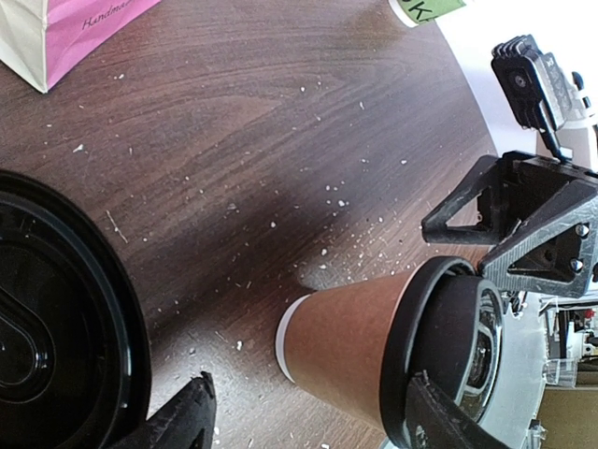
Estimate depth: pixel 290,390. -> 17.5 cm
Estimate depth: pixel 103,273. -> 6.9 cm
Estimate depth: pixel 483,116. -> 51.3 cm
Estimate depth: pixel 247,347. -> 16.3 cm
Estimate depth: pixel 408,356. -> 9.8 cm
